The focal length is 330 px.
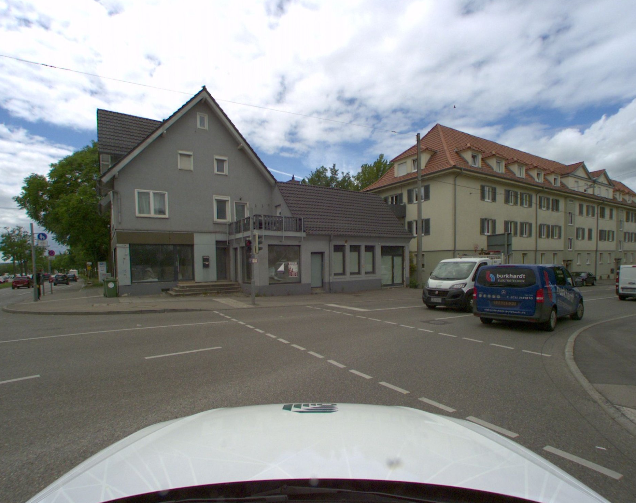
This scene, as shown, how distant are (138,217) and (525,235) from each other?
3386 cm

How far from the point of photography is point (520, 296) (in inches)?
352

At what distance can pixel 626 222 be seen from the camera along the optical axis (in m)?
49.4

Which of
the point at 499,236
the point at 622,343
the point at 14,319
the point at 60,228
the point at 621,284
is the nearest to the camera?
the point at 622,343

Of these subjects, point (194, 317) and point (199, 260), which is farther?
point (199, 260)

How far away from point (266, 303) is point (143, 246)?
343 inches

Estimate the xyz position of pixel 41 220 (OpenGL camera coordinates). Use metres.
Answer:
(-25.76, 2.79, -30.03)

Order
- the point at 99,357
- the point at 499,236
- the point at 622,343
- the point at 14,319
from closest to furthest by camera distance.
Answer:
the point at 99,357
the point at 622,343
the point at 14,319
the point at 499,236

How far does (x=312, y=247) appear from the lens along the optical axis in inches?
768

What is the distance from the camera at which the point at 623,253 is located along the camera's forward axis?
1898 inches

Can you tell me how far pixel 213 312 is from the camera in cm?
1201

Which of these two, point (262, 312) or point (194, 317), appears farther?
point (262, 312)

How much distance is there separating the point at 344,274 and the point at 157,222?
1150 cm

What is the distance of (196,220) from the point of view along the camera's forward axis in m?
19.9

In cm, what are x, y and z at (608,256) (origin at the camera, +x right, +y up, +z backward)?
(3848, -83, -4567)

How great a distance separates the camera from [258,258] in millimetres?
17595

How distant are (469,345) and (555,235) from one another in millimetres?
36907

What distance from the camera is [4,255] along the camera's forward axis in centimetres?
7207

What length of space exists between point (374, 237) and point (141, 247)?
46.3 feet

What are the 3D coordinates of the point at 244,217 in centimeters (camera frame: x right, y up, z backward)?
(-489, 218, -2193)

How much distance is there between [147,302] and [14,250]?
69738 millimetres

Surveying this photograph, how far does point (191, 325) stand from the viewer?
364 inches

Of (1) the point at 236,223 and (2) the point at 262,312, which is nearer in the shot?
(2) the point at 262,312
